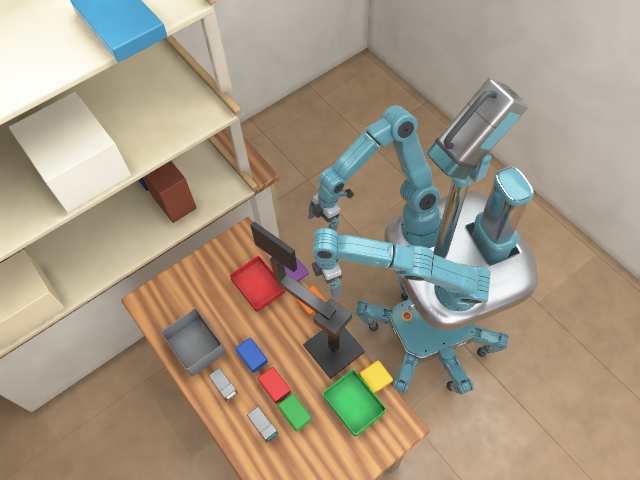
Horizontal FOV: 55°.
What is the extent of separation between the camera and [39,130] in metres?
1.965

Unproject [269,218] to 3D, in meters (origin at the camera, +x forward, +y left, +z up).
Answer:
(3.071, 0.253, 0.108)

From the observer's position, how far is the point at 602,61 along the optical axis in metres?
2.591

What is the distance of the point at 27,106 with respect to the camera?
163.1 cm

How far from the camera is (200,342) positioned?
2.256 metres

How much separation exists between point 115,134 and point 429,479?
1.961 metres

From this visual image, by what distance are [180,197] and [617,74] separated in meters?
1.879

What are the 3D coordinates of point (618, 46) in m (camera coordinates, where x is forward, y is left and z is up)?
(2.486, -1.209, 0.783)

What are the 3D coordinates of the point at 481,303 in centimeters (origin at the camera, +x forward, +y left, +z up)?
(216.0, -56.8, -22.3)

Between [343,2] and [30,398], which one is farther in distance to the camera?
[343,2]

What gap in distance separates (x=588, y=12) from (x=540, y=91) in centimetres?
52.1

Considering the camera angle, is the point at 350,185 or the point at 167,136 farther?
the point at 350,185

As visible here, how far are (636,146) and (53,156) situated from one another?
2.361m

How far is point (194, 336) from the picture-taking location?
2268mm

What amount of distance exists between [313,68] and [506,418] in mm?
2340

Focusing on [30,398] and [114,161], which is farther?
[30,398]

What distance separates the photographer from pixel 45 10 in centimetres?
179.9

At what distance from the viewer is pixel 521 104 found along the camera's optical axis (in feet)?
5.049

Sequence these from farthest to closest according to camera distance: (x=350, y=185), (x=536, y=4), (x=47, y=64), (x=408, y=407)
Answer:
(x=350, y=185) > (x=536, y=4) > (x=408, y=407) > (x=47, y=64)

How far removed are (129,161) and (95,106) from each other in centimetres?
30.3

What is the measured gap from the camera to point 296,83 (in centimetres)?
385.7

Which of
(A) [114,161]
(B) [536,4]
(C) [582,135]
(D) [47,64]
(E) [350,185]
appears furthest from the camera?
(E) [350,185]

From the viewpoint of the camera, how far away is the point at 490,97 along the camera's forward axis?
151.1 centimetres
